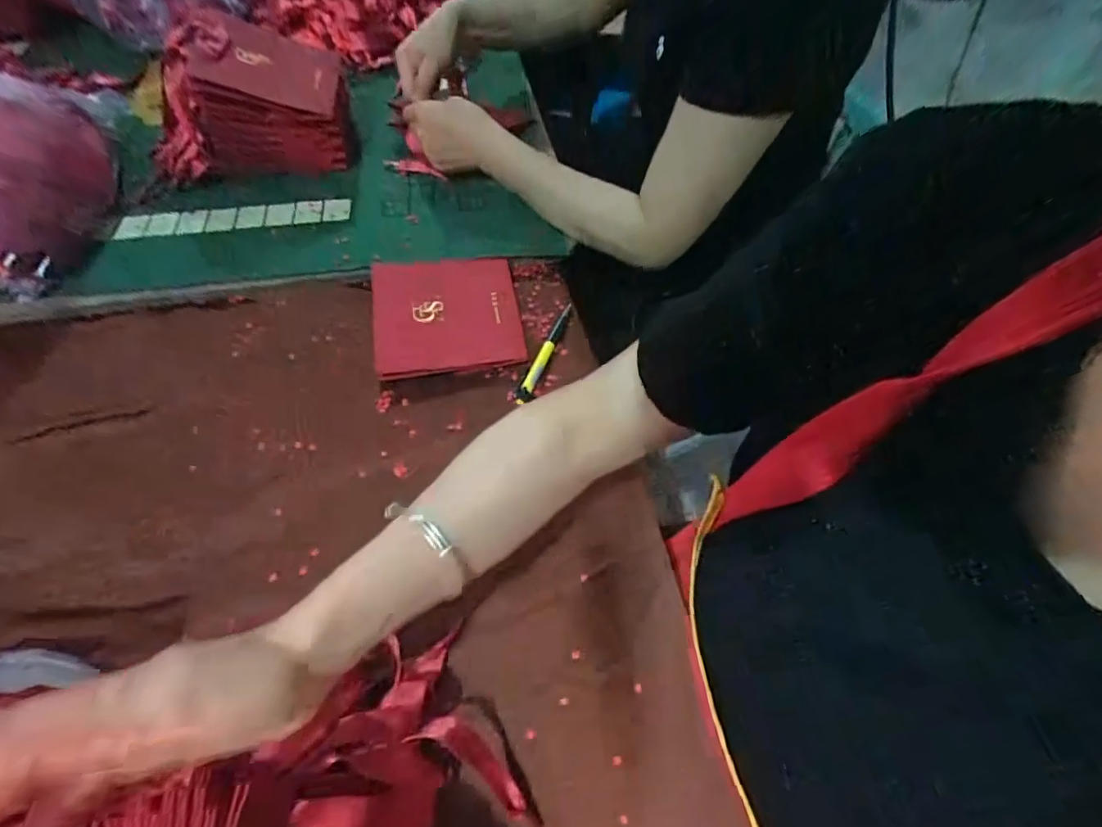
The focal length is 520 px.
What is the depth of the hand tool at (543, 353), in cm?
50.1
